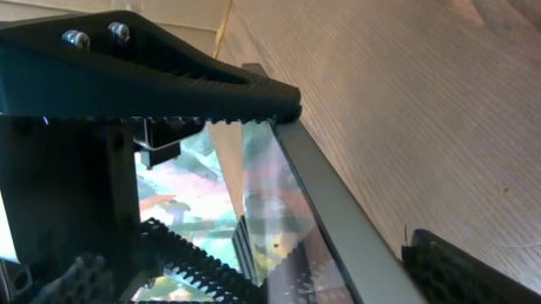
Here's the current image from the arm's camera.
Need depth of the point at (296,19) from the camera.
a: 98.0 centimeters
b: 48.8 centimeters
b
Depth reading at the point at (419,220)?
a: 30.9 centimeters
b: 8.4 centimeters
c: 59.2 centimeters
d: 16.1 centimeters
a
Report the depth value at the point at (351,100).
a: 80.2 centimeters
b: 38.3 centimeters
b
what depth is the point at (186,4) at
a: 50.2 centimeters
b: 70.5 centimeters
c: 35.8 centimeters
b
